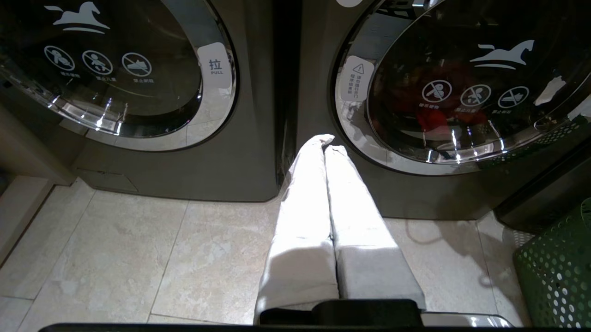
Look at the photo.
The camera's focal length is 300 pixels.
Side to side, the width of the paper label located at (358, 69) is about 0.057 m.
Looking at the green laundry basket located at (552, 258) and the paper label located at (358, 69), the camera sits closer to the paper label.
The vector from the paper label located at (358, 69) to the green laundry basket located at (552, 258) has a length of 0.765 m.
